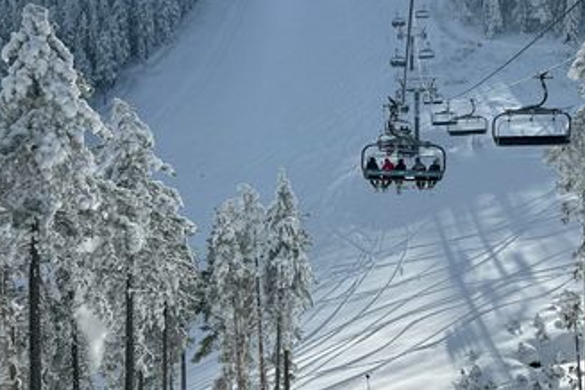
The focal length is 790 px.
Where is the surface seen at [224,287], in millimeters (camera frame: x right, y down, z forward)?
(-2692, 3654, 31794)

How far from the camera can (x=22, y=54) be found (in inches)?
640

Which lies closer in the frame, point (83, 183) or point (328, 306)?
point (83, 183)

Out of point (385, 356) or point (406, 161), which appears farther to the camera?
point (385, 356)

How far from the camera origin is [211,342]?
33.1 meters

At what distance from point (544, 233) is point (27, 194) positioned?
51.0m

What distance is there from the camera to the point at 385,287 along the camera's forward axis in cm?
5778

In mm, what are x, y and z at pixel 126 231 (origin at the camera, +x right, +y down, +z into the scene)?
(-4359, 952, 20992)

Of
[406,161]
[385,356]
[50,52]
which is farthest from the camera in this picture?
[385,356]

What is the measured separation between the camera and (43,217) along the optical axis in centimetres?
1630

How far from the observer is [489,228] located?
63321 millimetres

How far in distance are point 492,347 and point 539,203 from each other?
77.0 ft

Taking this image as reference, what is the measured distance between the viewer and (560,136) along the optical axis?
17.5 metres

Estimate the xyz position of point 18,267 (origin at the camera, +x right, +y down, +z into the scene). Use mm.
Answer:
(-5909, 1555, 17391)

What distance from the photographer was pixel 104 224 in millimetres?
21240

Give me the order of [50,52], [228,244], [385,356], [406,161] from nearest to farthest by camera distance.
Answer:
[50,52] < [406,161] < [228,244] < [385,356]

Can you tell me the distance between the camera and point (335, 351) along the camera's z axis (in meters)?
50.8

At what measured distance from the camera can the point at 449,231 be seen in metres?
64.3

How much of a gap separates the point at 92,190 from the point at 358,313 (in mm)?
39485

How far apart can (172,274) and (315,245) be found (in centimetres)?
4065

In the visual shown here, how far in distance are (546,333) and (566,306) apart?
9273mm

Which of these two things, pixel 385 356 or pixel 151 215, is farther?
pixel 385 356

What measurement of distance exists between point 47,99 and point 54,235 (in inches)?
114
